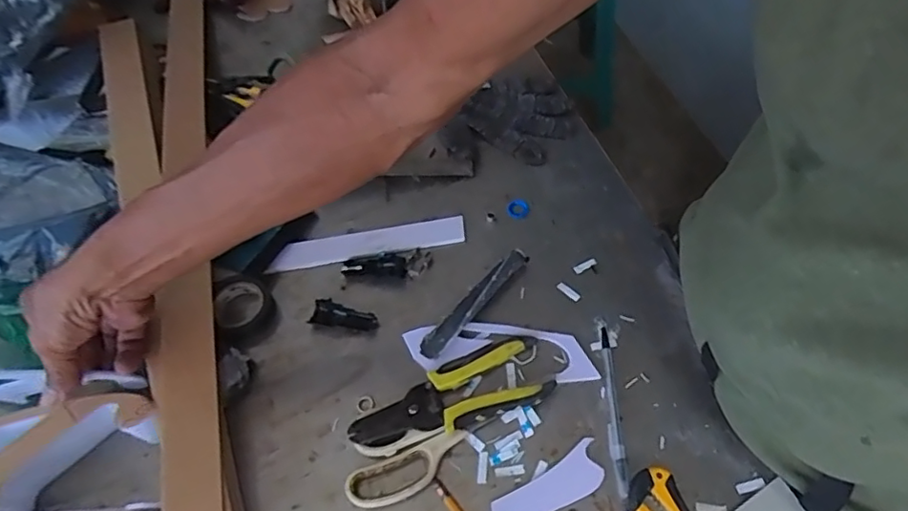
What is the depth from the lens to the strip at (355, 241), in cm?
59.7
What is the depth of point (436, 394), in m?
0.495
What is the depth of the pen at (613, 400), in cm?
51.1
